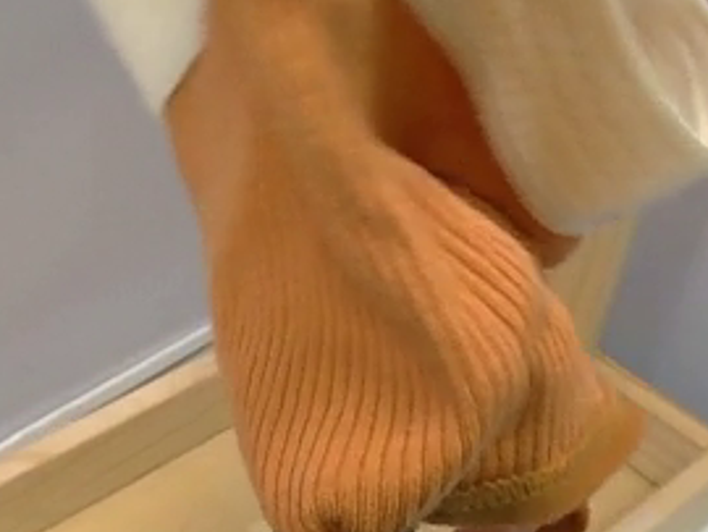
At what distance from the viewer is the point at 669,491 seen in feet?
1.641

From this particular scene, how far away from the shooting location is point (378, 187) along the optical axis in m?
0.117

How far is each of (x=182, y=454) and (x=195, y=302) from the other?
118mm

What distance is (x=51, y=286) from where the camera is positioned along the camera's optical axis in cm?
55.4

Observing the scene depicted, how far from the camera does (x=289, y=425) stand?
0.113 metres

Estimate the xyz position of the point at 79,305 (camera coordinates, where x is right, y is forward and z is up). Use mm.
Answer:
(-152, 577, -23)

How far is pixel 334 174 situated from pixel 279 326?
0.018m

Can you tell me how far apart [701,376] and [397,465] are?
576mm

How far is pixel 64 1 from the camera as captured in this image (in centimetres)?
49.2

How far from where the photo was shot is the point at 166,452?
0.553 m

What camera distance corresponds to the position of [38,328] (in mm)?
560

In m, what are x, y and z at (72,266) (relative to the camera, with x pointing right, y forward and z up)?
(-0.151, 0.560, -0.001)

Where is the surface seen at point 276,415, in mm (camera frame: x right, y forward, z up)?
(-9, 114, -17)

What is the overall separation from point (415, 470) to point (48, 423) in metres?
0.511

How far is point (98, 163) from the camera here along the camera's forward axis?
0.546 meters

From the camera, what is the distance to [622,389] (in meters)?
0.563

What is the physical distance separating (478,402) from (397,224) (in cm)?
2.2
